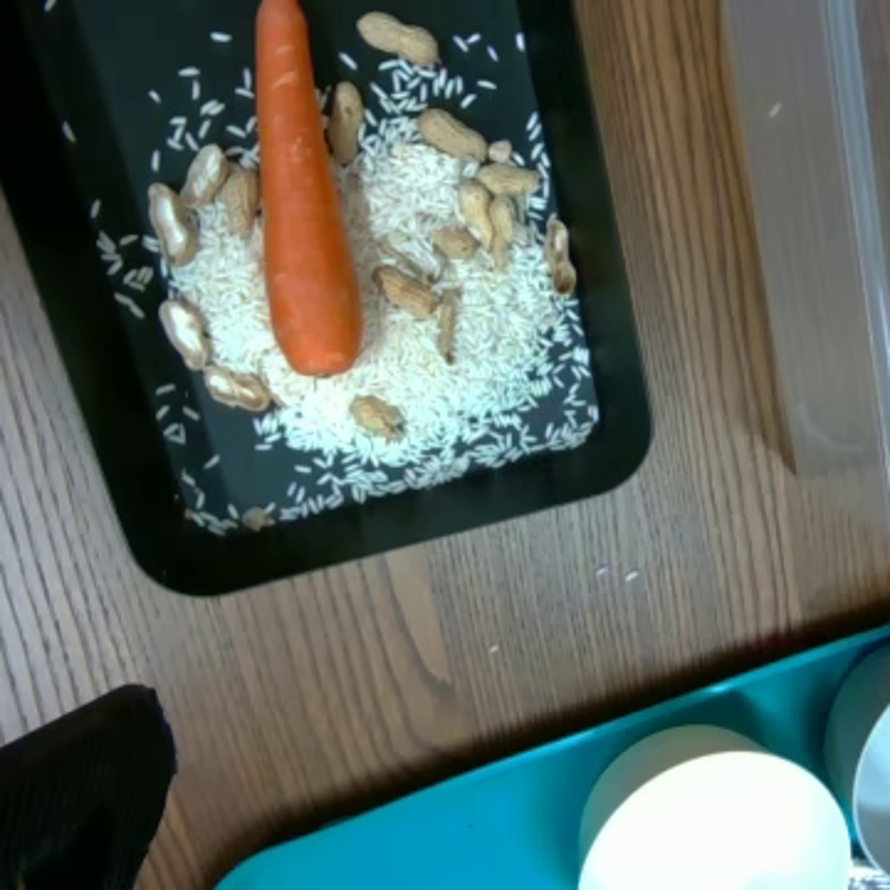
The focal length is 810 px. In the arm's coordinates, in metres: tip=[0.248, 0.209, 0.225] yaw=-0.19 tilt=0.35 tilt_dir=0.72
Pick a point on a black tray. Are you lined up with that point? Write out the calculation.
Black tray: pixel (38, 87)
Where the gripper would land: (423, 429)
Error right in the picture ≈ -0.126 m
Error up in the picture ≈ 0.118 m
Picture right, in the arm's axes = (cos(yaw), sin(yaw)) = (cos(-0.19), sin(-0.19)) = (0.982, -0.189)
Picture up, in the arm's axes = (-sin(yaw), cos(yaw)) = (0.189, 0.982)
Move = error right × picture right + error up × picture up = -0.126 × (0.982, -0.189) + 0.118 × (0.189, 0.982) = (-0.101, 0.140) m
New position = tip + move = (0.248, 0.209) + (-0.101, 0.140) = (0.147, 0.349) m
Distance to move = √((-0.101)² + 0.140²) = 0.173 m
Lined up (within 0.02 m)? 0.173 ≥ 0.02, so no
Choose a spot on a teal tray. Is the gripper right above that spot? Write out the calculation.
Teal tray: pixel (483, 831)
Where the gripper would land: (423, 429)
Error right in the picture ≈ 0.023 m
Error up in the picture ≈ -0.181 m
Picture right, in the arm's axes = (cos(yaw), sin(yaw)) = (cos(-0.19), sin(-0.19)) = (0.982, -0.189)
Picture up, in the arm's axes = (-sin(yaw), cos(yaw)) = (0.189, 0.982)
Move = error right × picture right + error up × picture up = 0.023 × (0.982, -0.189) + (-0.181) × (0.189, 0.982) = (-0.012, -0.182) m
New position = tip + move = (0.248, 0.209) + (-0.012, -0.182) = (0.236, 0.027) m
Distance to move = √((-0.012)² + (-0.182)²) = 0.182 m
Lined up (within 0.02 m)? 0.182 ≥ 0.02, so no
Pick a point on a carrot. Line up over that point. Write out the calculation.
Carrot: pixel (312, 280)
Where the gripper would land: (423, 429)
Error right in the picture ≈ -0.038 m
Error up in the picture ≈ 0.055 m
Picture right, in the arm's axes = (cos(yaw), sin(yaw)) = (cos(-0.19), sin(-0.19)) = (0.982, -0.189)
Picture up, in the arm's axes = (-sin(yaw), cos(yaw)) = (0.189, 0.982)
Move = error right × picture right + error up × picture up = -0.038 × (0.982, -0.189) + 0.055 × (0.189, 0.982) = (-0.027, 0.061) m
New position = tip + move = (0.248, 0.209) + (-0.027, 0.061) = (0.221, 0.270) m
Distance to move = √((-0.027)² + 0.061²) = 0.067 m
Lined up before moving (within 0.02 m)? 0.067 ≥ 0.02, so no
